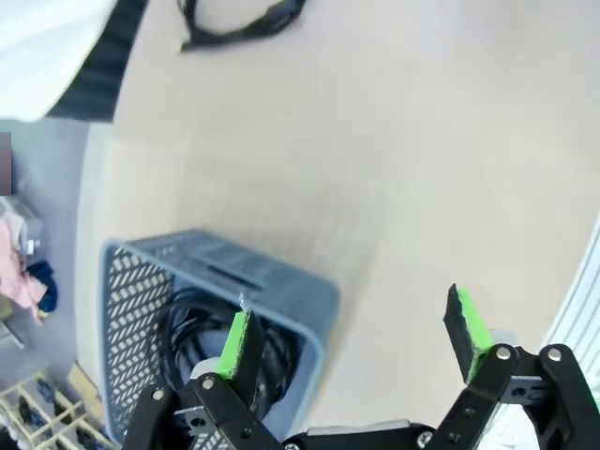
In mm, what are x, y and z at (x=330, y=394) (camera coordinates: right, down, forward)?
(35, 199, 381)

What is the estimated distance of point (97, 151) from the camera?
61.76 inches

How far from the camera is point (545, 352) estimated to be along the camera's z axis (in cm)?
8.4

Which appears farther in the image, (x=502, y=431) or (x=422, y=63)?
(x=502, y=431)

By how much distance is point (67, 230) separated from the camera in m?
1.76

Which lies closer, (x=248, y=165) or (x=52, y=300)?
(x=248, y=165)

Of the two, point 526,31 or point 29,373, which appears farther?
point 29,373

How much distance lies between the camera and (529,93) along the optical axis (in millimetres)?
262

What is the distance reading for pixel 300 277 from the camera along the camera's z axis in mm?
342

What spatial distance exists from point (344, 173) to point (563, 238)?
0.24 m

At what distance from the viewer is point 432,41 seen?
28.1 cm

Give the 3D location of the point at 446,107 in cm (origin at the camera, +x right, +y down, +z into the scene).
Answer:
(13.9, -11.7, 29.0)

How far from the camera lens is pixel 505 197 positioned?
289 mm

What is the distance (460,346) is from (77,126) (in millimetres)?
2122

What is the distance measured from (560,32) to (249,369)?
405 millimetres

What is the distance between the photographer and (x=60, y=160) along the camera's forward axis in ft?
5.57

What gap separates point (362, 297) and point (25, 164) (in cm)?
258.7

